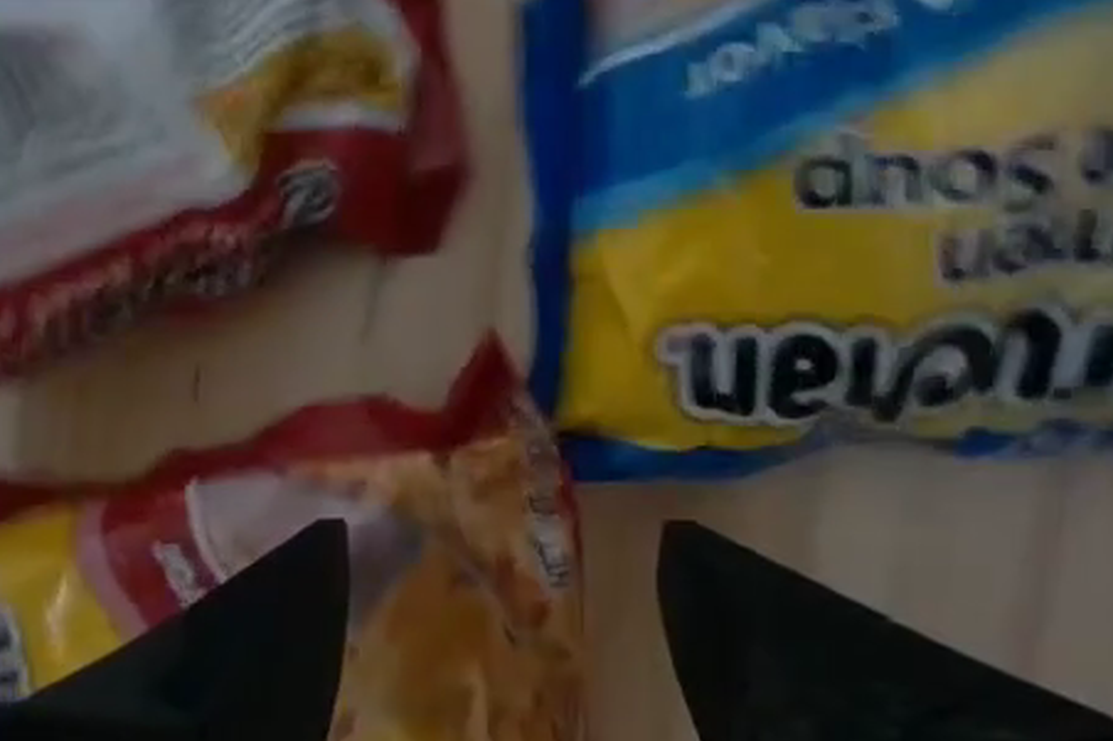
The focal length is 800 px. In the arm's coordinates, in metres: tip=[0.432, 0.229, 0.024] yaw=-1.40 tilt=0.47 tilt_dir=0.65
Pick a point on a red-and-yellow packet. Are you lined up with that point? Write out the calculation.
Red-and-yellow packet: at (441, 638)
Where the gripper would land: (522, 560)
Gap right in the image ~ -0.011 m
Gap up in the image ~ -0.011 m
Image right, in the arm's axes = (cos(yaw), sin(yaw)) = (cos(-1.40), sin(-1.40)) = (0.170, -0.985)
Image up, in the arm's axes = (-sin(yaw), cos(yaw)) = (0.985, 0.170)
Move = gap right * image right + gap up * image up = -0.011 * (0.170, -0.985) + (-0.011) * (0.985, 0.170) = (-0.013, 0.009) m
New position = tip + move = (0.432, 0.229) + (-0.013, 0.009) = (0.419, 0.238) m
Length of the move = sqrt((-0.013)**2 + 0.009**2) = 0.016 m
Lined up (within 0.02 m)? 0.016 < 0.02, so yes
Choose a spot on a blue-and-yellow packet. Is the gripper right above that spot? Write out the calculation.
Blue-and-yellow packet: at (885, 247)
Where the gripper would land: (522, 560)
Gap right in the image ~ 0.046 m
Gap up in the image ~ 0.039 m
Image right, in the arm's axes = (cos(yaw), sin(yaw)) = (cos(-1.40), sin(-1.40)) = (0.170, -0.985)
Image up, in the arm's axes = (-sin(yaw), cos(yaw)) = (0.985, 0.170)
Move = gap right * image right + gap up * image up = 0.046 * (0.170, -0.985) + 0.039 * (0.985, 0.170) = (0.046, -0.039) m
New position = tip + move = (0.432, 0.229) + (0.046, -0.039) = (0.478, 0.190) m
Length of the move = sqrt(0.046**2 + (-0.039)**2) = 0.060 m
Lined up (within 0.02 m)? 0.060 >= 0.02, so no
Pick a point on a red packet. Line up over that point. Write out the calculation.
Red packet: at (25, 171)
Where the gripper would land: (522, 560)
Gap right in the image ~ -0.062 m
Gap up in the image ~ 0.052 m
Image right, in the arm's axes = (cos(yaw), sin(yaw)) = (cos(-1.40), sin(-1.40)) = (0.170, -0.985)
Image up, in the arm's axes = (-sin(yaw), cos(yaw)) = (0.985, 0.170)
Move = gap right * image right + gap up * image up = -0.062 * (0.170, -0.985) + 0.052 * (0.985, 0.170) = (0.041, 0.070) m
New position = tip + move = (0.432, 0.229) + (0.041, 0.070) = (0.473, 0.299) m
Length of the move = sqrt(0.041**2 + 0.070**2) = 0.081 m
Lined up before the move (within 0.02 m)? 0.081 >= 0.02, so no
